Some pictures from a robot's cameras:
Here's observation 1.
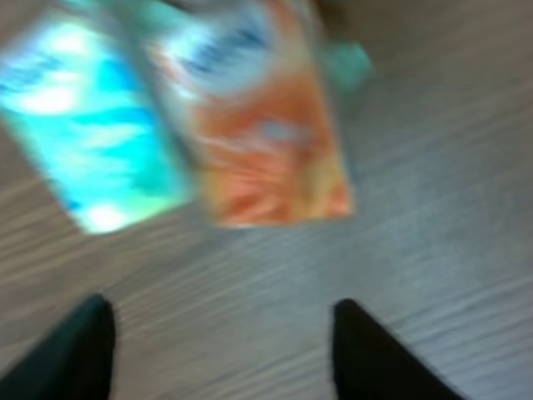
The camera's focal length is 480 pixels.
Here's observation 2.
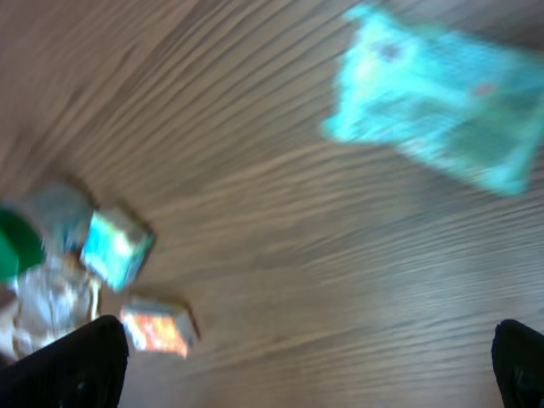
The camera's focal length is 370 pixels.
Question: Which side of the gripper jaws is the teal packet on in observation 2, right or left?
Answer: right

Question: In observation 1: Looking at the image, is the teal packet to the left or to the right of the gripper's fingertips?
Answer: left

